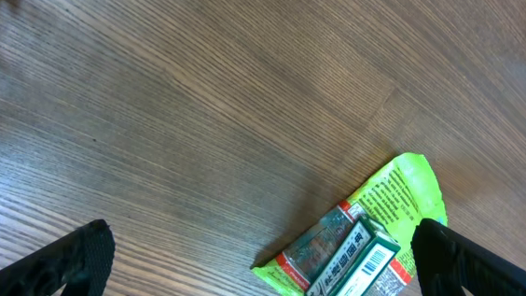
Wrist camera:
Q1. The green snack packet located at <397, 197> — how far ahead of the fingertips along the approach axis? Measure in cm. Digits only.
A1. 15.2

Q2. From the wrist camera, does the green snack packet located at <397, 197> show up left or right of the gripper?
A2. right

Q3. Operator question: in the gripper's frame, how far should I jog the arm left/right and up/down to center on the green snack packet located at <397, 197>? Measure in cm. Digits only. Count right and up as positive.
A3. 12.2, -10.7

